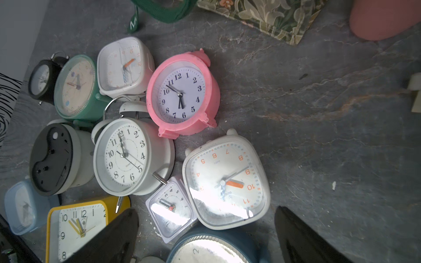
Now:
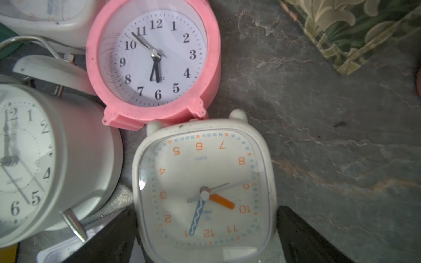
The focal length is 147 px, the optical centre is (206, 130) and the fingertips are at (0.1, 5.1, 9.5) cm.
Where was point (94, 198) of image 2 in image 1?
[165, 168]
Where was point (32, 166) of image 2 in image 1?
[134, 154]
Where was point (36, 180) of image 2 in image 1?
[138, 160]
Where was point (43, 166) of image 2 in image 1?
[139, 153]
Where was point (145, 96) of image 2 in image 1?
[177, 118]
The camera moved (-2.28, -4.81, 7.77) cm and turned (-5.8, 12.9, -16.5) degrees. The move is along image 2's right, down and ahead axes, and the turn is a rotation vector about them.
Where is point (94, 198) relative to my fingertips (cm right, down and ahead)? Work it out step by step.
Match in image 1: (165, 168)
Lens distortion: small
Without the rotation = (165, 168) rotated by (5.8, -12.9, 16.5) degrees = (120, 136)
Shift in y = 136 - 198 = -62 px
Pixels from centre = 136 - 130 = 6 px
Depth = (focal length * move down - pixels from centre * move ahead) / shift = (147 * (-4.81) - 6 * 7.77) / (-62) = (-707.07 - 46.62) / (-62) = -753.69 / (-62) = 12.2 cm
Right of the camera: about -9.3 cm
Down from the camera: about 5.2 cm
From the fingertips = (right, down, depth) - fingertips = (-9.3, 5.2, 12.2) - (0.1, 5.1, 9.5) = (-9.4, 0.1, 2.7) cm
Between the fingers? no
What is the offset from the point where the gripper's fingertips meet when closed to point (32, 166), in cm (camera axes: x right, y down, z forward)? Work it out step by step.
Match in image 1: (134, 154)
Lens distortion: small
Without the rotation = (134, 154) rotated by (5.8, -12.9, 16.5) degrees = (85, 112)
Shift in y = 112 - 166 = -54 px
Pixels from centre = 112 - 130 = -18 px
Depth = (focal length * move down - pixels from centre * move ahead) / shift = (147 * (-4.81) - (-18) * 7.77) / (-54) = (-707.07 - (-139.86)) / (-54) = -567.21 / (-54) = 10.5 cm
Right of the camera: about -12.4 cm
Down from the camera: about 2.4 cm
From the fingertips = (right, down, depth) - fingertips = (-12.4, 2.4, 10.5) - (0.1, 5.1, 9.5) = (-12.5, -2.7, 1.0) cm
Between the fingers? no
